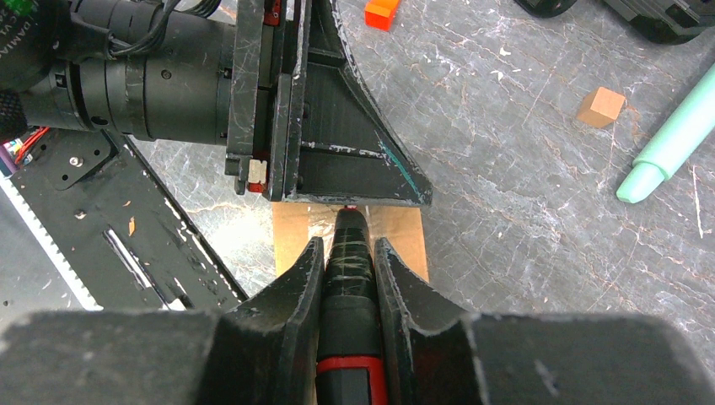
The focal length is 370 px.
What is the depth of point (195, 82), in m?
0.147
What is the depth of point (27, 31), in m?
0.115
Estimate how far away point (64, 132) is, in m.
0.367
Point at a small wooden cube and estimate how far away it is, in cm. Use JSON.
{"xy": [602, 105], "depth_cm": 33.1}
